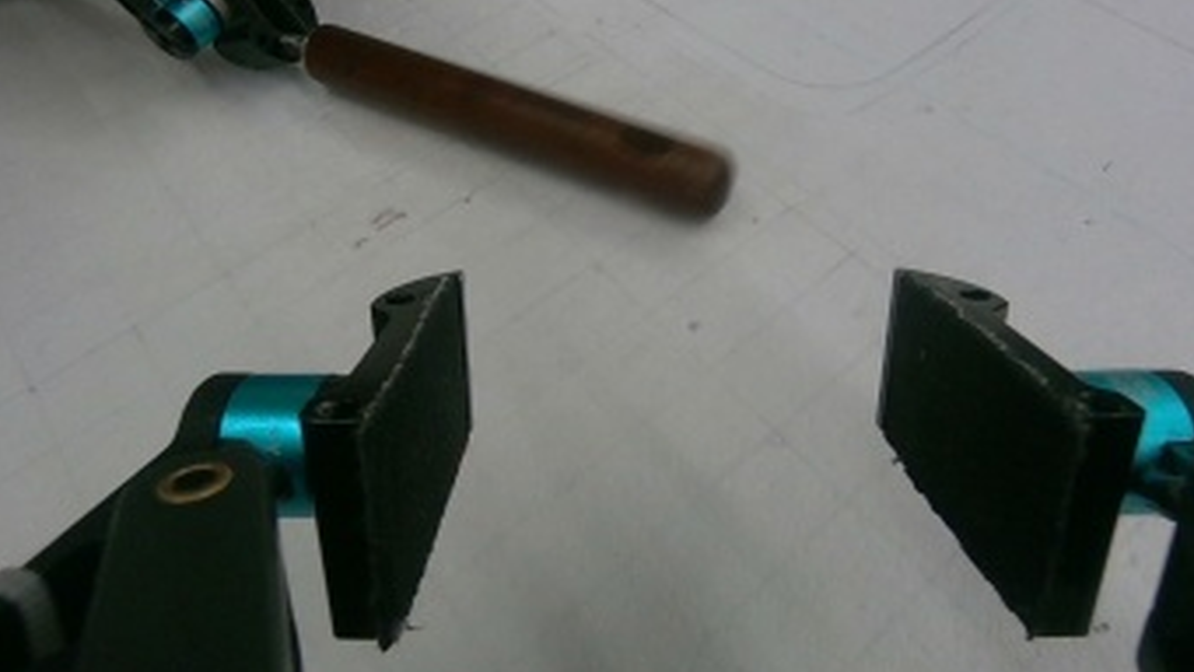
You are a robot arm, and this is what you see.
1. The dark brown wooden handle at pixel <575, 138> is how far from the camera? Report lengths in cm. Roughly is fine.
Looks like 19cm.
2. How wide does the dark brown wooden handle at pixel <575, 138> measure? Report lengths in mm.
About 15mm, judging by the image.
